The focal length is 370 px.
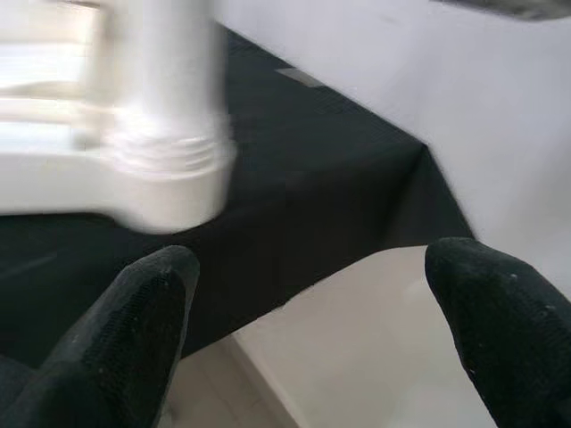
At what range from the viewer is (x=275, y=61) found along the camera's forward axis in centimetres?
47.1

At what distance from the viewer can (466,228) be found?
1.171 feet

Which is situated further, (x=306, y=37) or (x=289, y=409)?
(x=289, y=409)

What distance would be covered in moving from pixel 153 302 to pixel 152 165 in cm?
11.6

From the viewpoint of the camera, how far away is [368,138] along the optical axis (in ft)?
1.154

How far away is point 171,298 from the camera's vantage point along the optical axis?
8.0cm

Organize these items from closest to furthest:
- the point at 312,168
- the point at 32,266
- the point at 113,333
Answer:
1. the point at 113,333
2. the point at 32,266
3. the point at 312,168

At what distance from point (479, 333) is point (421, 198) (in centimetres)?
32.1

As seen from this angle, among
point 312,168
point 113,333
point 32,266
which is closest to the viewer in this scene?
point 113,333

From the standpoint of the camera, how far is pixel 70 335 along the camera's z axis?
2.44 inches

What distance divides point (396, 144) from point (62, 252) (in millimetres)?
293

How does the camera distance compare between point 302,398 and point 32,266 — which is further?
point 302,398

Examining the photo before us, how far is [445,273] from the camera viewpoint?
0.089 meters

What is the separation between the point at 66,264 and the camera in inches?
6.95

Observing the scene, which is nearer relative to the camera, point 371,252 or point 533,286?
point 533,286

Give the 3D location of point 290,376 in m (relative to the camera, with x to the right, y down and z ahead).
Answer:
(0.004, 0.355, 0.786)

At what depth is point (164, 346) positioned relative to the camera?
0.248ft

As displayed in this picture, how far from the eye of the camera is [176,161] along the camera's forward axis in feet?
0.573

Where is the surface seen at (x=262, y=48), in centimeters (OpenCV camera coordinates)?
(-3.6, -23.1, 50.3)

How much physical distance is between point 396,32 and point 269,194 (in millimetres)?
232

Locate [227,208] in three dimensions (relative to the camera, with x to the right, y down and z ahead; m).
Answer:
(-0.039, -0.003, 0.229)

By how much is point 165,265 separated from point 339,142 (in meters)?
0.273

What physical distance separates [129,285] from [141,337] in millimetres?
11
